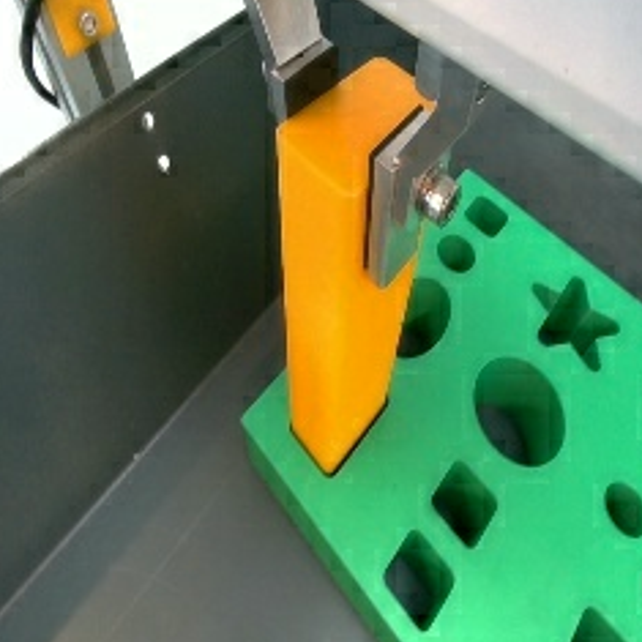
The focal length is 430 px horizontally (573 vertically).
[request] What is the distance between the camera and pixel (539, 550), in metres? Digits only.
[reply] 0.211
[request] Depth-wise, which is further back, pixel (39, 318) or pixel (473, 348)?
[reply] pixel (473, 348)
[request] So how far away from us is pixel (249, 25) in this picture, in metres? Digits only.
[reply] 0.251
